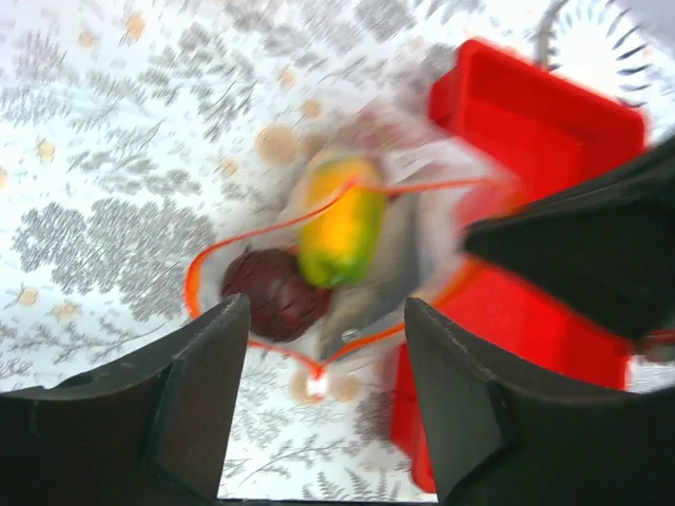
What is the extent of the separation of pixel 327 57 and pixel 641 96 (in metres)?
0.506

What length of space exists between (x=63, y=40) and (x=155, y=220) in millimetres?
161

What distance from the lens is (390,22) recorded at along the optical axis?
1.485ft

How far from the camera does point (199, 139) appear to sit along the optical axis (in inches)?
14.74

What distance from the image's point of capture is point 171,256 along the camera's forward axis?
36.4 cm

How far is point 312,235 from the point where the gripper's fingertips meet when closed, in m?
0.128

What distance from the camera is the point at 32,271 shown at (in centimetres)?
32.4

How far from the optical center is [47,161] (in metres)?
0.329

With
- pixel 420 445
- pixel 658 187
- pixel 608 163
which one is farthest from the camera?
pixel 608 163

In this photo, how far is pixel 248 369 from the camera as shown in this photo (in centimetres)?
39.0

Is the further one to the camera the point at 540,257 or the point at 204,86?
the point at 204,86

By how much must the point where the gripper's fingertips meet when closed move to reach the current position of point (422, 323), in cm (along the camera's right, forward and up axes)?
(2.9, -2.7, -0.2)

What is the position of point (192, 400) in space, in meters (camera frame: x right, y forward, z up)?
(-0.030, 0.091, -0.032)

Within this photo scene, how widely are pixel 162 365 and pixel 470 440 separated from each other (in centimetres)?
6.3

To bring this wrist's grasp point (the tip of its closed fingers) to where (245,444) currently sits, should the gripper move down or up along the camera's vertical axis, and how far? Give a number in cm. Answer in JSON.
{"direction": "down", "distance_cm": 15.9}

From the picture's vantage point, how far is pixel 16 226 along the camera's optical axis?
0.320 meters

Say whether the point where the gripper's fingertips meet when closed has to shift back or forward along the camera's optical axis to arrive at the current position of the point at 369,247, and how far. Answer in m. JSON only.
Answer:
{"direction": "forward", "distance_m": 0.126}

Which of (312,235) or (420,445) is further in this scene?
(420,445)

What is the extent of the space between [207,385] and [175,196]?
11.69 inches

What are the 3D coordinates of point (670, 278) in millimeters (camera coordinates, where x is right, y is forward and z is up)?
(129, 155, -8)

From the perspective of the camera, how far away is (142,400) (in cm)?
6.8

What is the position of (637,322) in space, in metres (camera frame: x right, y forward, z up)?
(0.125, 0.166, -0.026)

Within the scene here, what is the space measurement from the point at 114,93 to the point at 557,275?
0.360 meters

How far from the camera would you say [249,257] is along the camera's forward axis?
0.286 meters

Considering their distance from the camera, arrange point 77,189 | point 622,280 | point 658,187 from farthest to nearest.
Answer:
1. point 77,189
2. point 622,280
3. point 658,187

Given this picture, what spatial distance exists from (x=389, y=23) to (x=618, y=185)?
37.0 cm

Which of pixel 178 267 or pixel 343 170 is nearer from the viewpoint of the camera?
pixel 343 170
